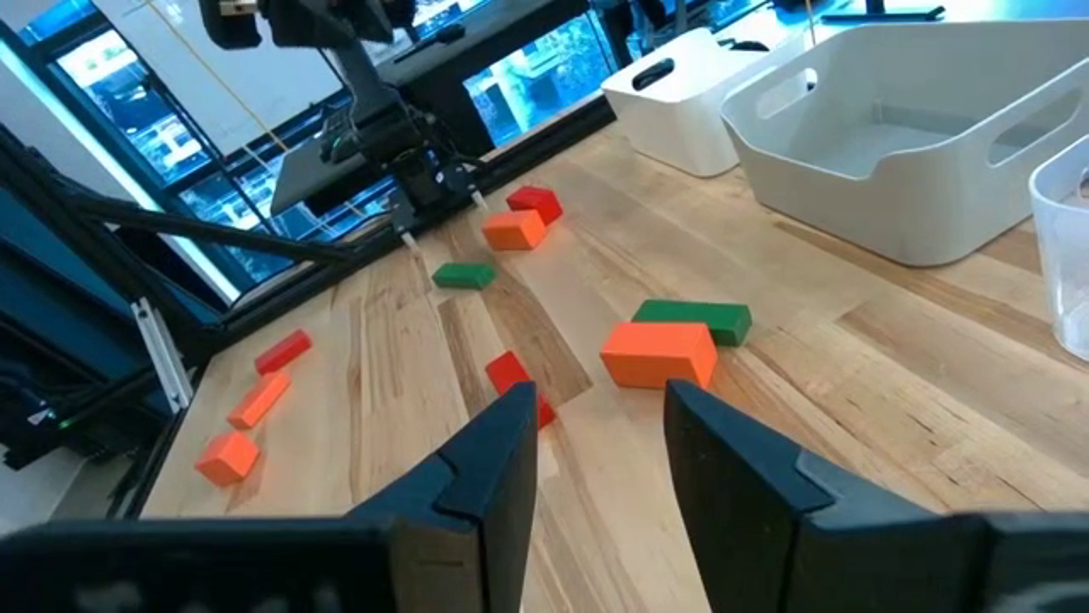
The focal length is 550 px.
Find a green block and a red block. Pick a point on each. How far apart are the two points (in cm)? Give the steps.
Green block: at (727, 317), depth ≈ 33.9 cm
Red block: at (293, 346), depth ≈ 61.5 cm
Gap in the image plane ≈ 39.9 cm
Depth gap = 61.5 − 33.9 = 27.6 cm
Total distance = √(gap in the image plane² + depth gap²) = √(39.9² + 27.6²) = 48.5 cm
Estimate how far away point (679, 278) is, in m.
0.419
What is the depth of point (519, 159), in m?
0.773
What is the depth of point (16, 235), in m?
2.526
